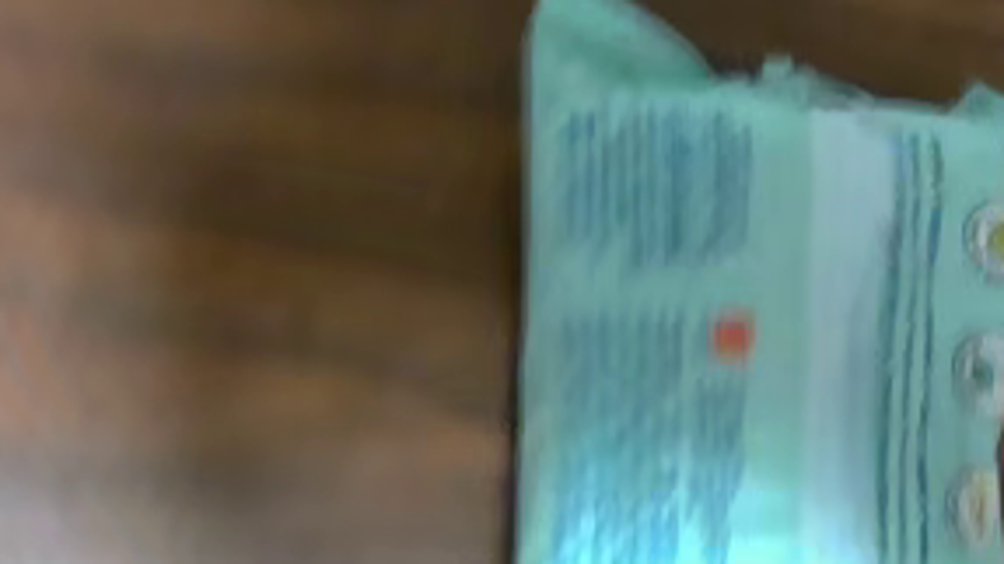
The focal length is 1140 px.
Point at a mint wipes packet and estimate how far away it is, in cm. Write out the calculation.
Pixel: (771, 215)
Opposite edges: (519, 467), (997, 498)
Span in pixels = sqrt((997 - 519)**2 + (498 - 467)**2) = 479 px
Physical span ~ 6.5 cm
Depth = focal length * physical span / span in pixels = 1140 * 6.5 / 479 = 15.5 cm
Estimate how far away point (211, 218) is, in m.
0.152
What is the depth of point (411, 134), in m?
0.163
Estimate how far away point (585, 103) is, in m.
0.149
